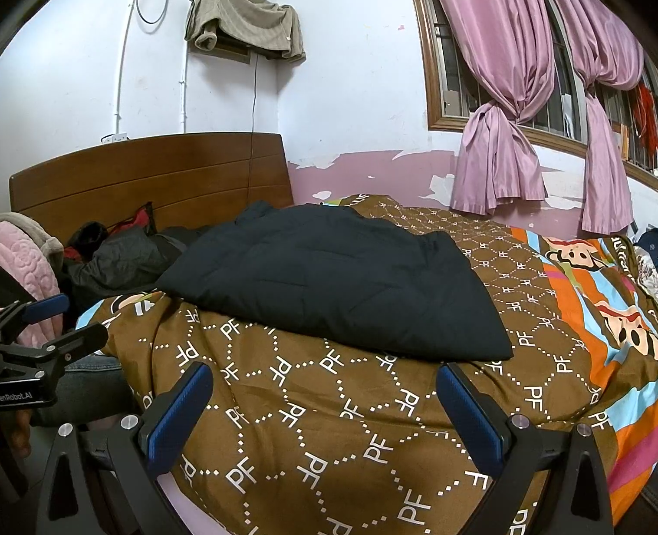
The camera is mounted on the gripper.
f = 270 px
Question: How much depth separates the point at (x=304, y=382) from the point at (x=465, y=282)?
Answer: Something like 6.9 centimeters.

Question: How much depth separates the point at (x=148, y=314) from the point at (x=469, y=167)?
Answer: Something like 75.8 centimeters.

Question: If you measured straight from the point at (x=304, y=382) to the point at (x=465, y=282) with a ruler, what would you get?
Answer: Looks like 27.3 centimeters.

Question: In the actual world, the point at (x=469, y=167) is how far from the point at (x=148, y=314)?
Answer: Somewhere around 133.4 centimeters.

